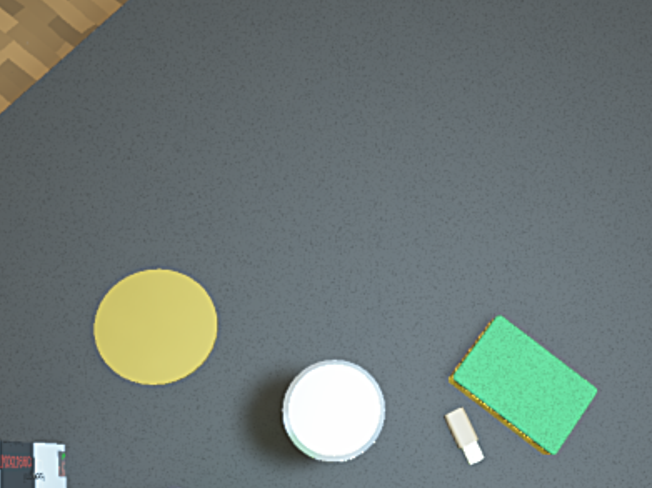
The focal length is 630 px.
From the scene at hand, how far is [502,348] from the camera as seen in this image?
1.669ft

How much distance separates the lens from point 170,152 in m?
0.590

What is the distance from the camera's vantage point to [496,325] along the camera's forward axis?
0.515 metres

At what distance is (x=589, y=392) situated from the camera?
19.55 inches

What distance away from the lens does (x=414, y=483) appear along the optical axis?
1.621ft

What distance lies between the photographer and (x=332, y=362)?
40.9 cm

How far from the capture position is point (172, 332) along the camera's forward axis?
1.744 ft

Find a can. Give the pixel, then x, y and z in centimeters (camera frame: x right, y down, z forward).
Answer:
[334, 410], at (0.6, 10.8, 39.6)
